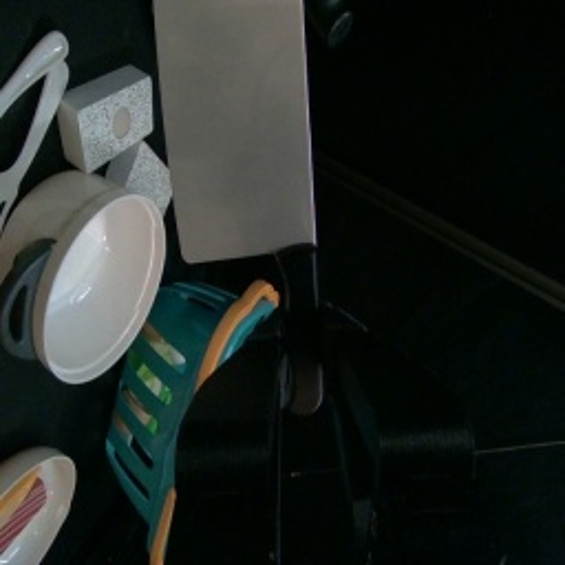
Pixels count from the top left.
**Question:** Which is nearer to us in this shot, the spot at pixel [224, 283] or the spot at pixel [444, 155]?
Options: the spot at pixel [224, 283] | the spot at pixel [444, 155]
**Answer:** the spot at pixel [444, 155]

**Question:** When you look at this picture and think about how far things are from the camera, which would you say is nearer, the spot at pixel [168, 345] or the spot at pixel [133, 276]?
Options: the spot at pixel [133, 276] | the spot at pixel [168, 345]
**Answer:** the spot at pixel [133, 276]

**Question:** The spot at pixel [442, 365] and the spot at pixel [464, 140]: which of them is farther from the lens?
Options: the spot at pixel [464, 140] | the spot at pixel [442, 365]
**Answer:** the spot at pixel [442, 365]

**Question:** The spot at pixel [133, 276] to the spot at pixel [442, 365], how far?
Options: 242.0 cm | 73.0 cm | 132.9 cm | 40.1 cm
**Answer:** 40.1 cm

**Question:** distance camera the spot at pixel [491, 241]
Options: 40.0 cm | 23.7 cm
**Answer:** 40.0 cm

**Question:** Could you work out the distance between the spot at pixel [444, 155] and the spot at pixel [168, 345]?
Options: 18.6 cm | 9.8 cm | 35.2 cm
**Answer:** 35.2 cm

